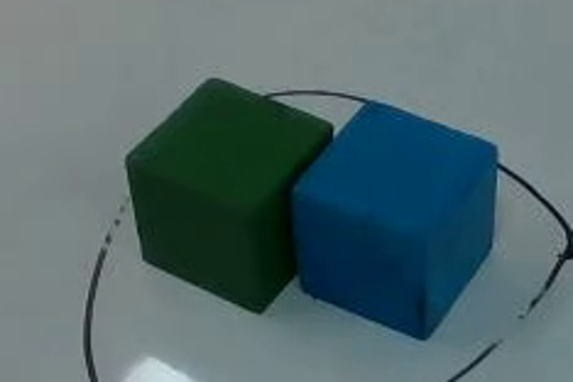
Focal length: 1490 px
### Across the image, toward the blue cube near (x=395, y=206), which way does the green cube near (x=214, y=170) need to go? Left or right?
right

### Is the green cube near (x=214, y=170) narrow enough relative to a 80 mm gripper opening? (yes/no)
yes

